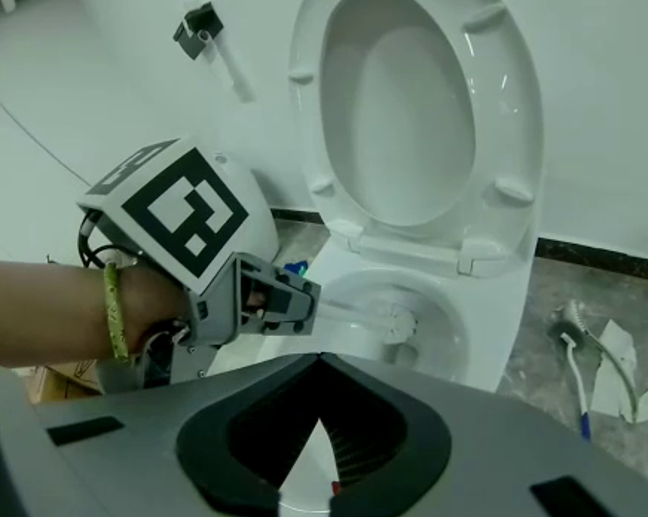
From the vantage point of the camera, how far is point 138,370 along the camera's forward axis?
111mm

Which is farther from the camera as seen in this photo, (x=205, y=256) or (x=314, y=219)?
(x=314, y=219)

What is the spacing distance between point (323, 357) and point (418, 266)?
0.300 m

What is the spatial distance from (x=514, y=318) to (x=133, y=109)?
2.188 m

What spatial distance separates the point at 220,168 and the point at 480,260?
0.328 metres

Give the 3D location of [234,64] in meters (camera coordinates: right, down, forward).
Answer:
(-0.338, -0.728, 0.638)

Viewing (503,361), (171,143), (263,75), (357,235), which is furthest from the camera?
(263,75)

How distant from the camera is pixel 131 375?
0.355ft

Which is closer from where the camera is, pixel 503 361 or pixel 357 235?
pixel 503 361

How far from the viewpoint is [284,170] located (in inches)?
40.40

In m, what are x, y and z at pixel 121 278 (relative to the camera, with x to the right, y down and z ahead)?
(-0.117, 0.013, 0.103)

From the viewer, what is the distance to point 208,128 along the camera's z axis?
1.023 m

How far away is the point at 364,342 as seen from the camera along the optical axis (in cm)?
51.3

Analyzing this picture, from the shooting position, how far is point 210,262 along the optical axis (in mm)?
111

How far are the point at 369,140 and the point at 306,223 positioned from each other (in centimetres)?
97.2

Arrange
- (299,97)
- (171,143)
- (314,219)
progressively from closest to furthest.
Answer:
1. (171,143)
2. (299,97)
3. (314,219)

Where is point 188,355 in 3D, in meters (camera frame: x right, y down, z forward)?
(-0.087, 0.064, 0.125)

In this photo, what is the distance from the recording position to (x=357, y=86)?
0.280 m

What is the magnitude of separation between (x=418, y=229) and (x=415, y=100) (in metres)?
0.184

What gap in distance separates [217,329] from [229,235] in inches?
2.20

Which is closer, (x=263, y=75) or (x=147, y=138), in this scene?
(x=263, y=75)

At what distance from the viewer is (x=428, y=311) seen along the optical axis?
426mm

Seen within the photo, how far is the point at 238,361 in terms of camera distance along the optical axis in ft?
2.848
